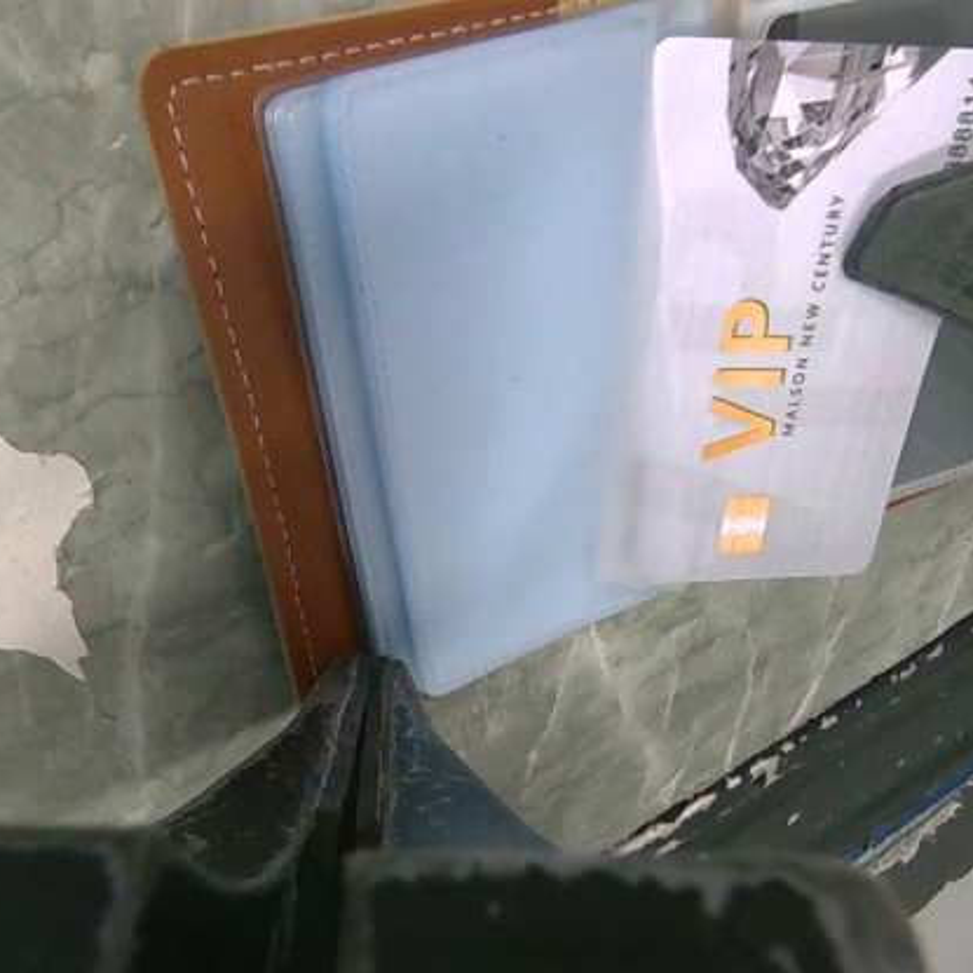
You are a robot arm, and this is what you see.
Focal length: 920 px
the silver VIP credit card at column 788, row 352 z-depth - 148 mm
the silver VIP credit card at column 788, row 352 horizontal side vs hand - Right
